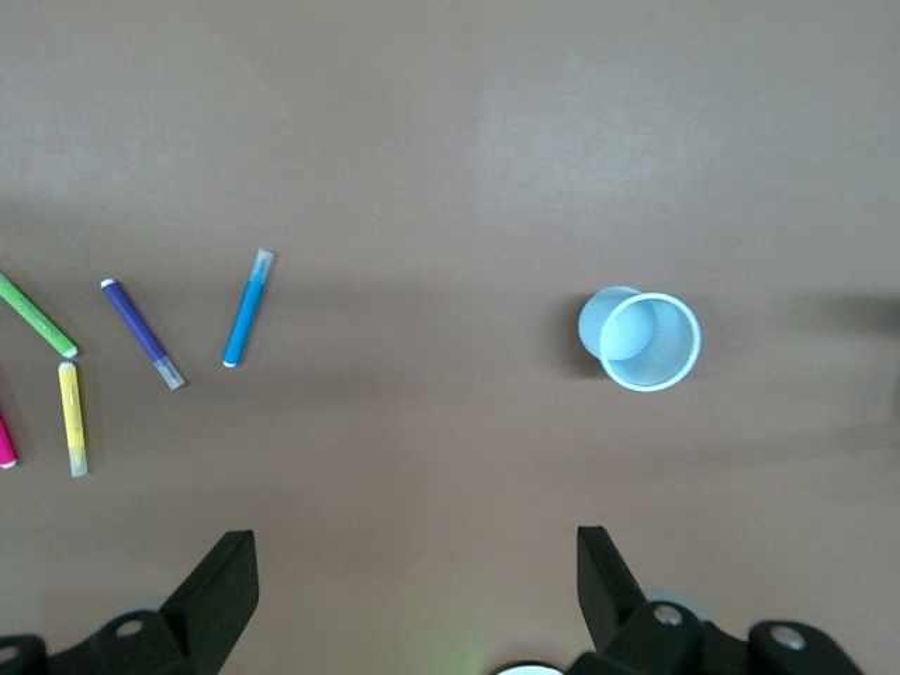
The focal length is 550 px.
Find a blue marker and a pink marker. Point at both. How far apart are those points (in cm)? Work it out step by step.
Blue marker: at (117, 296), depth ≈ 55.8 cm
Pink marker: at (7, 456), depth ≈ 60.5 cm
Offset across the image ≈ 23.3 cm
Depth offset = 60.5 - 55.8 = 4.7 cm
Total distance = √(offset across the image² + depth offset²) = √(23.3² + 4.7²) = 23.8 cm
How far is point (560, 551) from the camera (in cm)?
63.6
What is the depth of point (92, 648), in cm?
9.9
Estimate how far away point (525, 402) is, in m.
0.595
